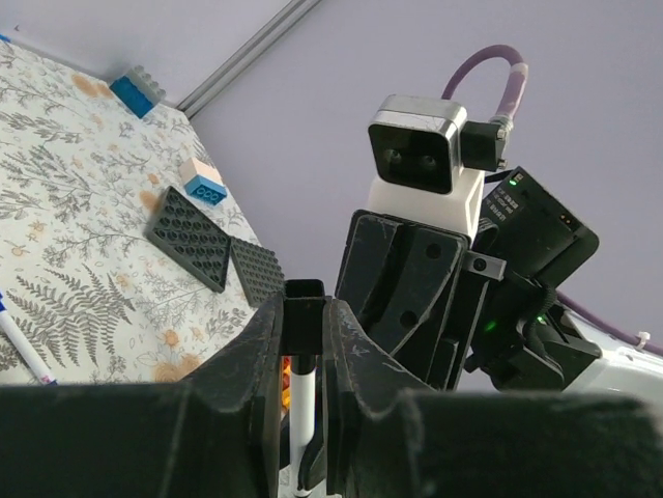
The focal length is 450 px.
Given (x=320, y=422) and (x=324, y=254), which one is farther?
(x=324, y=254)

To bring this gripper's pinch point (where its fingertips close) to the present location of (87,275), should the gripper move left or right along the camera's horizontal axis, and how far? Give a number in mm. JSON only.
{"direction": "left", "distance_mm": 235}

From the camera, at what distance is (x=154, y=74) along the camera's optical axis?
774 millimetres

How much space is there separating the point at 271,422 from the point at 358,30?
84.1 centimetres

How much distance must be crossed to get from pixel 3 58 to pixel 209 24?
1.117ft

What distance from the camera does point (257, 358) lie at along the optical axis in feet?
0.294

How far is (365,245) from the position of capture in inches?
8.59

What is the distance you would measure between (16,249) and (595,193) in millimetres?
766

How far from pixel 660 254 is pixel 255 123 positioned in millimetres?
716

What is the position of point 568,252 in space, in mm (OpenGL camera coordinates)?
(145, -2, -278)

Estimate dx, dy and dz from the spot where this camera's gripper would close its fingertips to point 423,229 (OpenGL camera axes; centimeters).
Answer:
(5.0, 2.9, -6.1)

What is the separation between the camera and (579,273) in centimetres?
71.3

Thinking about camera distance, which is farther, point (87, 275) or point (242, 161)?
point (242, 161)

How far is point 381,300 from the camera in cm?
21.1

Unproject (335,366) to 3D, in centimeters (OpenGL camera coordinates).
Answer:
(0.1, -2.3, -8.7)

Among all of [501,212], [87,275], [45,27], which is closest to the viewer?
[501,212]

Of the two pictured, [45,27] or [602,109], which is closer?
[45,27]

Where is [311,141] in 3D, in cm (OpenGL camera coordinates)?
(-3.9, 20.1, -83.7)

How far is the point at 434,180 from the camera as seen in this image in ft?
0.723

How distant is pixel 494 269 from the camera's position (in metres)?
0.210

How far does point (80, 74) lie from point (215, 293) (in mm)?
376

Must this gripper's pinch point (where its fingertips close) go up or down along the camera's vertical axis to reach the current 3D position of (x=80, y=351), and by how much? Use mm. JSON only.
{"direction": "down", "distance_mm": 69}

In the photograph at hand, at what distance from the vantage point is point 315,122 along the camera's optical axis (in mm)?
833

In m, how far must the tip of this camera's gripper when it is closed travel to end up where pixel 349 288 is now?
0.067

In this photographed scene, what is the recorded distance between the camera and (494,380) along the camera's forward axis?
1.001ft

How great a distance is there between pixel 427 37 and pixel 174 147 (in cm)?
47.0

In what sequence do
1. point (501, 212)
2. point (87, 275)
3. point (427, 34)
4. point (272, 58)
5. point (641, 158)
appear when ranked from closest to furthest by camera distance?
point (501, 212)
point (87, 275)
point (641, 158)
point (427, 34)
point (272, 58)
